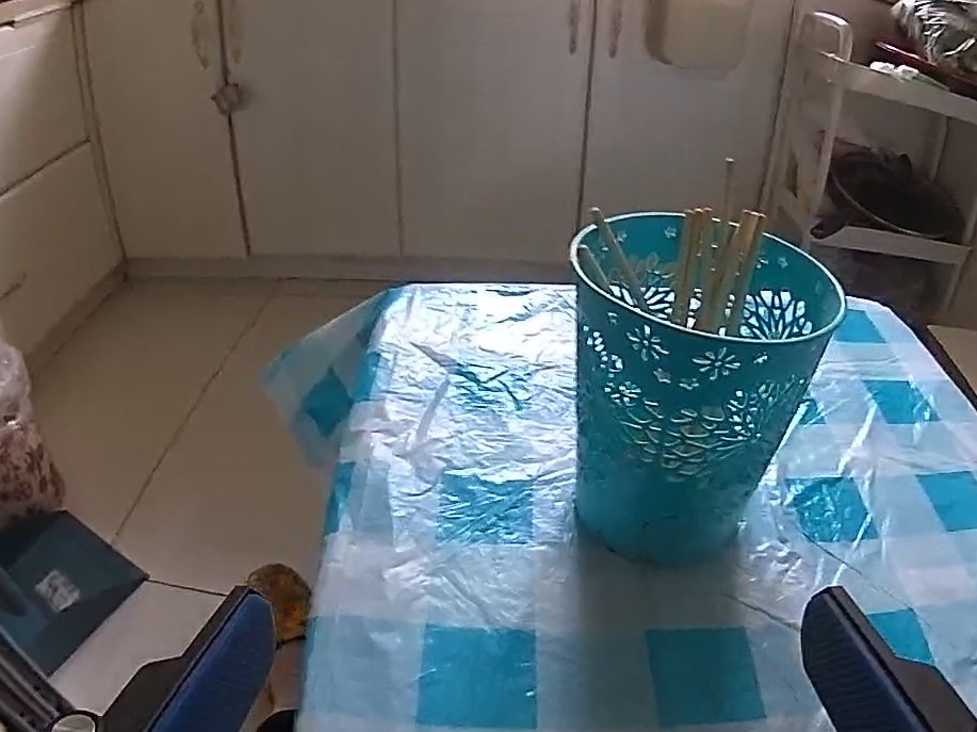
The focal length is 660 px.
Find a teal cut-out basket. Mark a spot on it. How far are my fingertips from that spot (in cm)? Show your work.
Where the fingertips would meet: pixel (533, 579), depth ≈ 13.1 cm
Teal cut-out basket: pixel (683, 416), depth ≈ 28.1 cm
Forward = object depth − fingertip depth = 28.1 − 13.1 = 15.0 cm
Right of the fingertips ≈ 6.5 cm
Down from the fingertips ≈ -3.2 cm
Total distance = √(forward² + right² + down²) = √(15.0² + 6.5² + (-3.2)²) = 16.7 cm
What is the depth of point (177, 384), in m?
1.14
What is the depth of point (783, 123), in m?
1.14
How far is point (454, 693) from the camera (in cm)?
28.5
